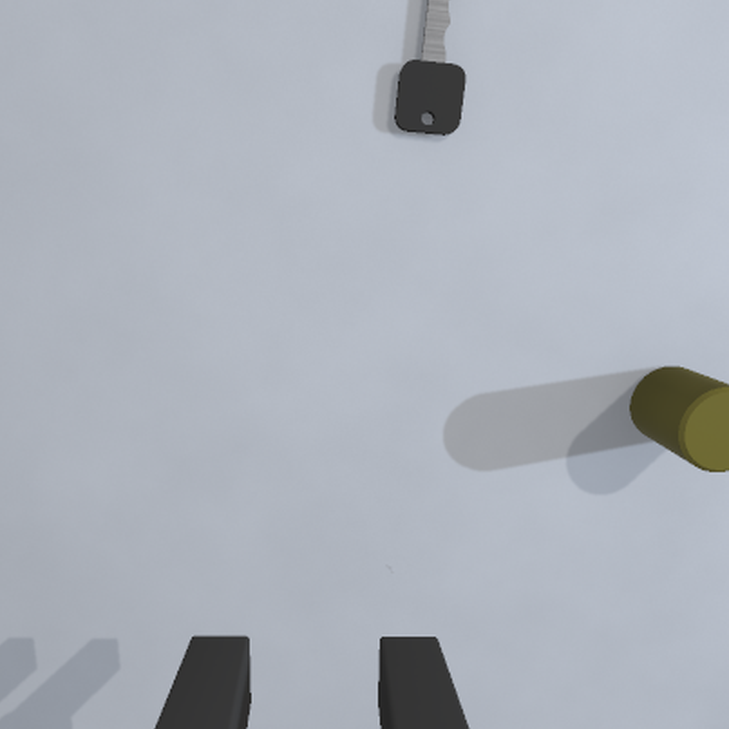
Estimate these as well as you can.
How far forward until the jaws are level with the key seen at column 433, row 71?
0.128 meters

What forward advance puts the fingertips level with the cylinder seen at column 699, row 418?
0.098 meters

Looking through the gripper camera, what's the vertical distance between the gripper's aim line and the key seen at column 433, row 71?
0.109 meters up

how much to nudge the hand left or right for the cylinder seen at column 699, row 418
0.110 meters right

